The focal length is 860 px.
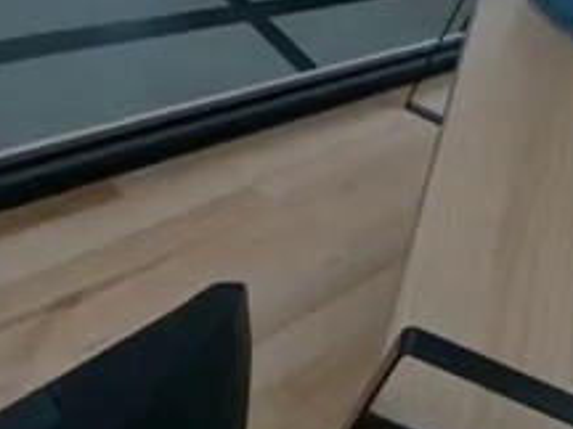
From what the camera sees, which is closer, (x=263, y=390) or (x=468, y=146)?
(x=468, y=146)

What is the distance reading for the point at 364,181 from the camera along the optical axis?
574mm

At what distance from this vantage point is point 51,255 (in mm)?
458

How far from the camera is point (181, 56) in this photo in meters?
2.099

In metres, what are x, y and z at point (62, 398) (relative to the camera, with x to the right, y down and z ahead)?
(-0.018, 0.015, 0.076)

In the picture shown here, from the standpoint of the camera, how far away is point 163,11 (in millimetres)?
2197

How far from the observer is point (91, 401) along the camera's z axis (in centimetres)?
7.5

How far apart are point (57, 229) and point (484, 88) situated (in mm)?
234

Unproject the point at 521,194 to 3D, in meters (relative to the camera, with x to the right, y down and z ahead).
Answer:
(0.103, -0.009, 0.367)

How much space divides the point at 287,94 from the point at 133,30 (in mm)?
1593

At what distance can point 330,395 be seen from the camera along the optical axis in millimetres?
445

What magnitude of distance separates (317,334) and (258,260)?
0.057 m

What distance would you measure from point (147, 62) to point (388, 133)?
4.904 feet

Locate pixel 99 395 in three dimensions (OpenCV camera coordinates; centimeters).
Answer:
(-1.5, 1.5, 7.6)

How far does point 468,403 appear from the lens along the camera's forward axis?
0.275 m

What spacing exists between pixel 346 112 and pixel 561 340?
0.339m

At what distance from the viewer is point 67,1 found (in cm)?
209.9

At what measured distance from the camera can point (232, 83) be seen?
2.085 meters

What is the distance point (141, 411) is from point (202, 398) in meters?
0.014
